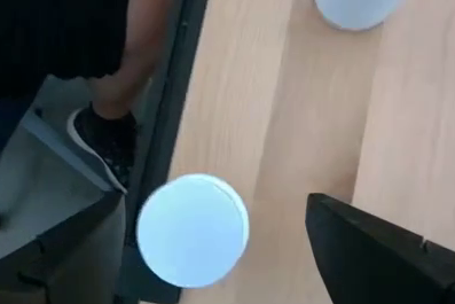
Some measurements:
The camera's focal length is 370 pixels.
Q: Looking at the white bottle cap at (193, 228), how wide is it (centimetres)?
A: 3.7
Q: Estimate the camera's range to the white bottle cap at (193, 228). [centimetres]
A: 12.1
